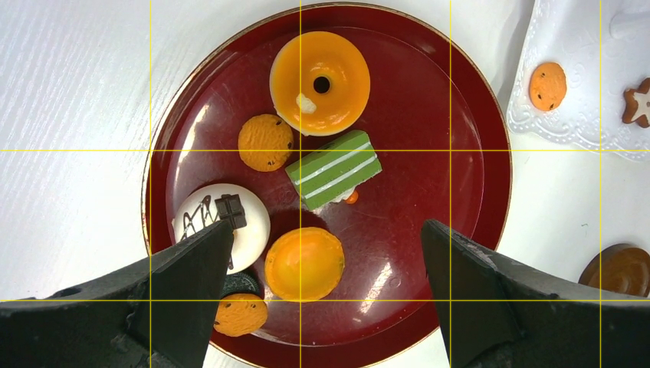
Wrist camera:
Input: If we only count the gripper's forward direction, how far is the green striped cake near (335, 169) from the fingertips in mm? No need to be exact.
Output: 83
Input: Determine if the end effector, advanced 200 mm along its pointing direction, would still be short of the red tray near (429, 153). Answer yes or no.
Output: No
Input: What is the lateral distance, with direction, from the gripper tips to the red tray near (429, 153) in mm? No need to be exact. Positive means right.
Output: 91
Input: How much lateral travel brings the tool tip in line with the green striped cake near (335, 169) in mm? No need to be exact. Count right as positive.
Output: 6
